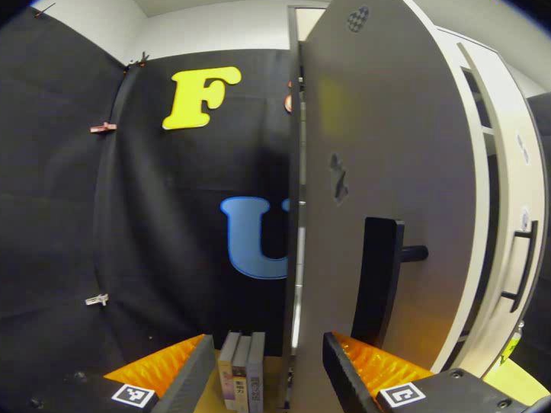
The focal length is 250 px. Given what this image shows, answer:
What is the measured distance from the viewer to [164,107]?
846mm

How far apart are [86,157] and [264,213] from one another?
2.327ft

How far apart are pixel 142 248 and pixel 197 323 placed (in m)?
0.40

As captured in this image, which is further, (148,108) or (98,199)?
(148,108)

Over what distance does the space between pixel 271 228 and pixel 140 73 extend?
996 mm

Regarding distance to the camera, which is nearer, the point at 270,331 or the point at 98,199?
the point at 98,199

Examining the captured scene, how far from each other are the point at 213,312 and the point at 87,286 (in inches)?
19.40

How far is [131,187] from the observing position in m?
0.79

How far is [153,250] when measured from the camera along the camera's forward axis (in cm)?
80.3

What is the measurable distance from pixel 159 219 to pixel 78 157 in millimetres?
409

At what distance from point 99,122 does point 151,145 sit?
0.26 metres

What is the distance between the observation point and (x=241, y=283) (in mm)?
860

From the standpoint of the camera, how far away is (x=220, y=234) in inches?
33.85

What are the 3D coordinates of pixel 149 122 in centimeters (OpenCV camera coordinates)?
(-49.4, -39.0, 82.6)

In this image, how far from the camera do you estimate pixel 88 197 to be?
26.52 inches

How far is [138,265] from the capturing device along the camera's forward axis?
77.7cm

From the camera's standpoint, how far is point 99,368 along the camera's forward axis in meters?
0.51

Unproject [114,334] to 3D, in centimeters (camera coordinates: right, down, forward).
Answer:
(-61.9, 54.4, 65.9)

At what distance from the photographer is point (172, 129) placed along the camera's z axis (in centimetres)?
84.2

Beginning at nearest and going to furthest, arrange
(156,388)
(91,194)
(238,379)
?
(156,388) < (238,379) < (91,194)

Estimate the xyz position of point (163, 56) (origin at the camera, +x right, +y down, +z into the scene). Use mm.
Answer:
(-536, -856, 884)

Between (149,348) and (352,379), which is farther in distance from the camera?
(149,348)

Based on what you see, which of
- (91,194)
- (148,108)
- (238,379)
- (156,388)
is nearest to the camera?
(156,388)
